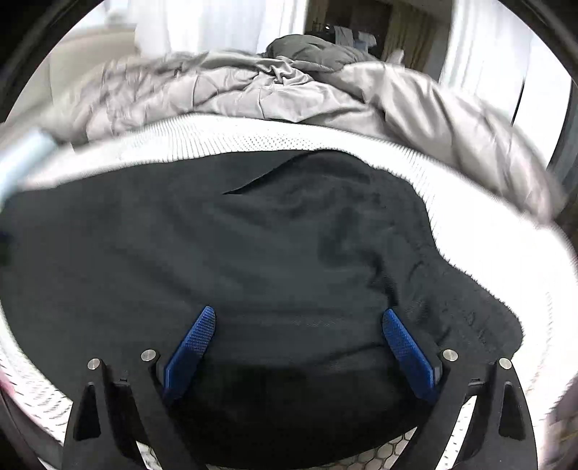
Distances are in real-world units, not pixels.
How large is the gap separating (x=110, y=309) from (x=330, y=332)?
14.2 centimetres

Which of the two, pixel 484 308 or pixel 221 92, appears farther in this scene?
pixel 221 92

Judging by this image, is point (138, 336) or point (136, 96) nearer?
point (138, 336)

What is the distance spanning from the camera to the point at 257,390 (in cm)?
9.1

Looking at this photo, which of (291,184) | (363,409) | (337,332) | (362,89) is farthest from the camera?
(362,89)

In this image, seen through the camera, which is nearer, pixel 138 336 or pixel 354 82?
pixel 138 336

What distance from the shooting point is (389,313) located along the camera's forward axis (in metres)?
0.11

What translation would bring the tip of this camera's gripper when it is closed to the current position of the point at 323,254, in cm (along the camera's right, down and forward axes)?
(1.7, -3.1, 2.1)

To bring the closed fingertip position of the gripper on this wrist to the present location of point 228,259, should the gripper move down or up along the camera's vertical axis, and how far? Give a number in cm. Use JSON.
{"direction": "up", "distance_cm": 2.8}

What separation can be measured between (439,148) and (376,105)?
171 millimetres

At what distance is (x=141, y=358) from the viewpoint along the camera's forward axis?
0.06 metres

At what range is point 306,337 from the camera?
112mm

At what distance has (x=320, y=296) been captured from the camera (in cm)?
13.0

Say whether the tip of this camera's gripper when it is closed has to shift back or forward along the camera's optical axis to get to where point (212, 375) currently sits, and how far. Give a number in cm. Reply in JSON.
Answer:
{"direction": "back", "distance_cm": 3.7}

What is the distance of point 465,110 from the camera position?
0.31m

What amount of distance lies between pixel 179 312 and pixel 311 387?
0.08m

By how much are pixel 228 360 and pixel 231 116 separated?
57.1 cm

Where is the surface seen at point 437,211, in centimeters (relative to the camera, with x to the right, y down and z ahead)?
(20.5, -5.2, 27.6)

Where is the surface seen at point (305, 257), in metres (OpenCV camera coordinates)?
(0.005, 0.007, 0.148)

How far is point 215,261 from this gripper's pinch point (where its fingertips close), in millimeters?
63

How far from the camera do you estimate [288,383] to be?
0.310ft

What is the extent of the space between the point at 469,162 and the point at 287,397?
0.49 meters

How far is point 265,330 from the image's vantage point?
0.374ft

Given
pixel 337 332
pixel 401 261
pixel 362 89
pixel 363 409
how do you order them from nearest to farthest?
1. pixel 363 409
2. pixel 337 332
3. pixel 401 261
4. pixel 362 89

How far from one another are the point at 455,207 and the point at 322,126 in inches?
13.27

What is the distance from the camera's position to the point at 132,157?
0.31 metres

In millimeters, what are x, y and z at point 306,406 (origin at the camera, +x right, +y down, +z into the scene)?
(5, 76, 87)
